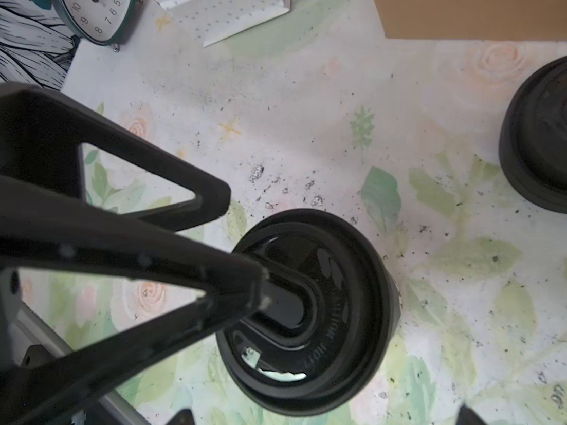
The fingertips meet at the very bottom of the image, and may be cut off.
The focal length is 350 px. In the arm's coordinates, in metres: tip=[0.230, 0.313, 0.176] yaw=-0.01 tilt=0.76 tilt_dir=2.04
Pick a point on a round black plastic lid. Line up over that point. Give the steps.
Round black plastic lid: at (301, 363)
Going straight down, the gripper lands at: (378, 381)
Offset right in the image ≈ -0.028 m
Offset up in the image ≈ 0.007 m
Image right, in the arm's axes = (cos(yaw), sin(yaw)) = (cos(-0.01), sin(-0.01)) = (1.000, -0.010)
Image up, in the arm's axes = (-sin(yaw), cos(yaw)) = (0.010, 1.000)
Move = offset right × image right + offset up × image up = -0.028 × (1.000, -0.010) + 0.007 × (0.010, 1.000) = (-0.028, 0.007) m
Goal = tip + move = (0.230, 0.313) + (-0.028, 0.007) = (0.202, 0.320) m
Distance to move = √((-0.028)² + 0.007²) = 0.029 m
Already lined up (within 0.02 m)? 0.029 ≥ 0.02, so no
